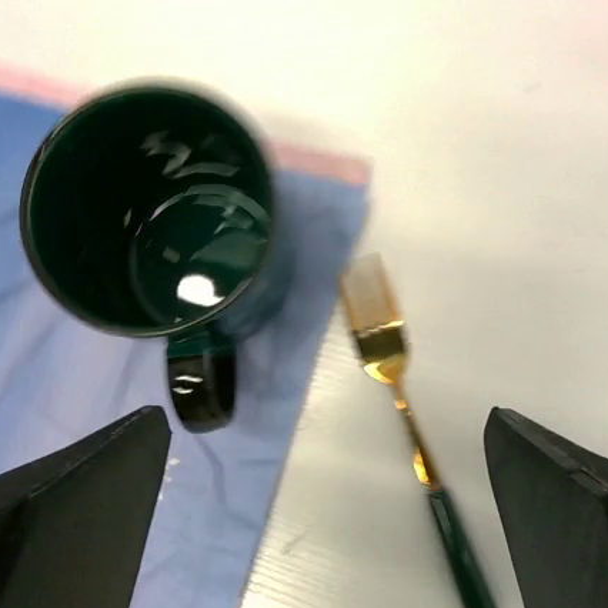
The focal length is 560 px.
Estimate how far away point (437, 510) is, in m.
0.249
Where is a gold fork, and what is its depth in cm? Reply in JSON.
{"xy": [374, 317], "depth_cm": 26.2}
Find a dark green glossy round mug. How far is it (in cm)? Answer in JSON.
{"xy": [152, 236], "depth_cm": 26.2}
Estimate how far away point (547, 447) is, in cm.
10.9
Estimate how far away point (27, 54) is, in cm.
28.7
